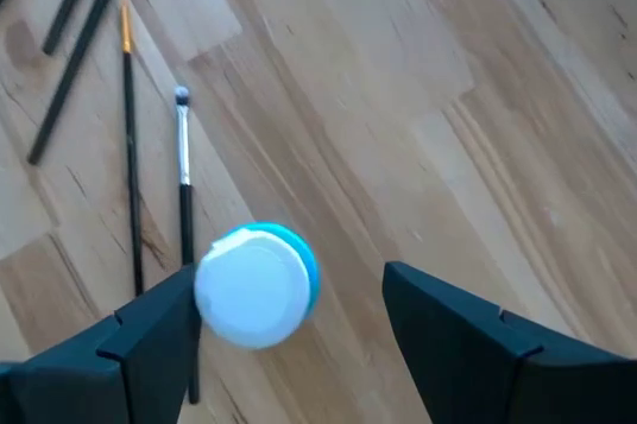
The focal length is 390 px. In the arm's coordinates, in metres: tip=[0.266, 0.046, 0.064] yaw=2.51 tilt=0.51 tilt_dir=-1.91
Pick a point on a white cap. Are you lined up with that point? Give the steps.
White cap: pixel (257, 285)
Going straight down, the gripper lands at: (301, 275)
Offset right in the picture: about -0.009 m
Offset up in the picture: about -0.001 m
Picture right, in the arm's axes = (cos(yaw), sin(yaw)) = (cos(2.51), sin(2.51)) = (-0.807, 0.590)
Picture up, in the arm's axes = (-sin(yaw), cos(yaw)) = (-0.590, -0.807)
Move = offset right * picture right + offset up * picture up = -0.009 * (-0.807, 0.590) + (-0.001) * (-0.590, -0.807) = (0.008, -0.005) m
Goal = tip + move = (0.266, 0.046) + (0.008, -0.005) = (0.274, 0.041) m
Distance to move = sqrt(0.008^2 + (-0.005)^2) = 0.009 m
Lined up (within 0.02 m)? 0.009 < 0.02, so yes
